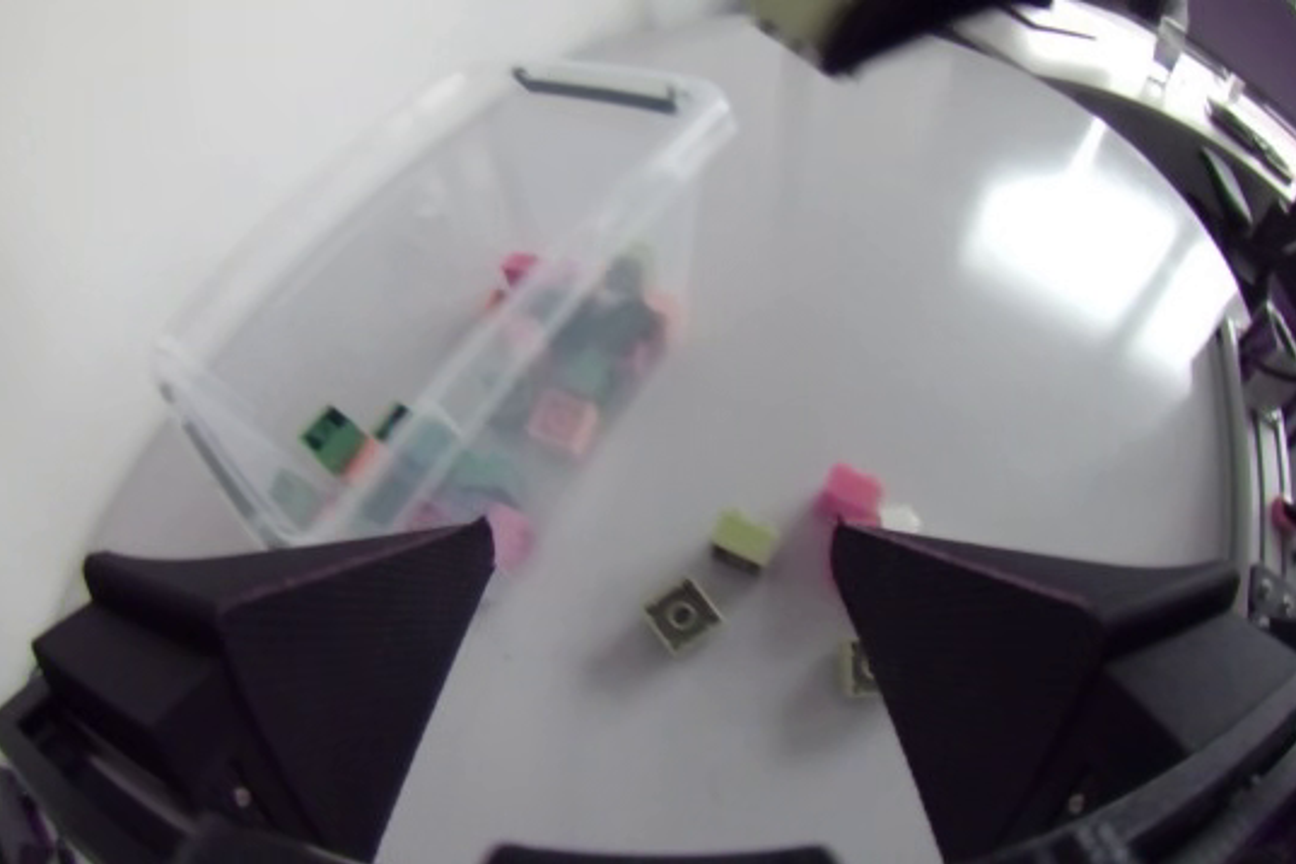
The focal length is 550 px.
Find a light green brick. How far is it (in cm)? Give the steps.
Location: (742, 541)
Opposite edges: (714, 527), (768, 554)
Span in the image = sqrt((768 - 714)^2 + (554 - 527)^2) = 60 px
True span: about 3.1 cm
Distance = focal length * true span / span in the image = 550 * 3.1 / 60 = 28.4 cm
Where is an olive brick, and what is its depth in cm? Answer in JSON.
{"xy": [684, 614], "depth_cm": 26.6}
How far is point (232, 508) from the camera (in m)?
0.14
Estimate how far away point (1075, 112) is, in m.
0.60
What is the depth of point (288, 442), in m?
0.28
